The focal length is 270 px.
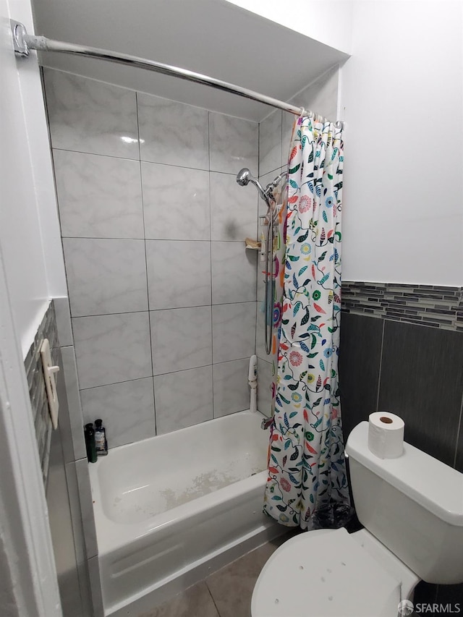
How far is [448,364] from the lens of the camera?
0.92m

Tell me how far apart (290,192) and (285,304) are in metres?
0.48

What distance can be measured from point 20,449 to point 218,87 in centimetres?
124

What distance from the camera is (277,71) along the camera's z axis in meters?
1.28

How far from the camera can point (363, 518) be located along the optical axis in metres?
1.00

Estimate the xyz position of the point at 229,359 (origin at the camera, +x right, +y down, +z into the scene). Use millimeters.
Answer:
(-12, 348, 1858)

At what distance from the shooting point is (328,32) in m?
1.10

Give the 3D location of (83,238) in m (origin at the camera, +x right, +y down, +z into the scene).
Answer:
(-0.75, -0.36, 1.38)

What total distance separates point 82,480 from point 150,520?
0.38m

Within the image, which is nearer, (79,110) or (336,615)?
(336,615)

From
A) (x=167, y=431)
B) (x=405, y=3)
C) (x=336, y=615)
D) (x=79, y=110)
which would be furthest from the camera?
(x=167, y=431)

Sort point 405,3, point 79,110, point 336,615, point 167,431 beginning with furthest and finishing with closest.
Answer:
point 167,431, point 79,110, point 405,3, point 336,615

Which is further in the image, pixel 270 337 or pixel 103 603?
pixel 270 337

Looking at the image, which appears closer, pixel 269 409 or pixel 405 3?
pixel 405 3

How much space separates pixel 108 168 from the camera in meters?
1.39

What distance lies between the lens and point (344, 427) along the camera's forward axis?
1.32 metres

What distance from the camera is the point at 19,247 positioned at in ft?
1.53

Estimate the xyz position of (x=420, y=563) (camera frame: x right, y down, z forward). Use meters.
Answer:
(0.58, 0.78, 0.83)

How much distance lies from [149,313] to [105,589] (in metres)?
1.18

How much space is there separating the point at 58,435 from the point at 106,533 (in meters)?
0.74

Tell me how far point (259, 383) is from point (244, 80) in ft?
5.80

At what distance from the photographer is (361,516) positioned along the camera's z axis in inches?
39.7

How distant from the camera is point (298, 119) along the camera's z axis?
3.73ft
